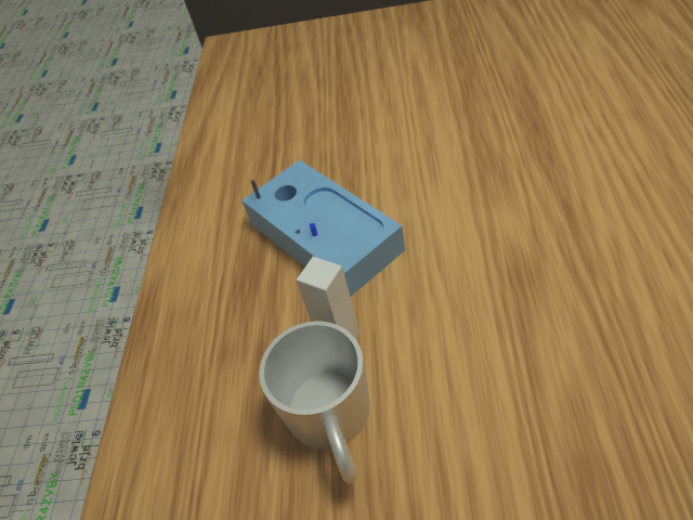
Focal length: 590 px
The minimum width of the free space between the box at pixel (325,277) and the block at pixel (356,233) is 27 millimeters.
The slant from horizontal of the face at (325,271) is 0°.
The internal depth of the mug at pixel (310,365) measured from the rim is 66 millimeters.
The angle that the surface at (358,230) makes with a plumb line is 90°.
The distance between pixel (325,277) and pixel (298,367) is 84 millimeters.
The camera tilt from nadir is 41°.
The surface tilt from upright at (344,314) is 0°.
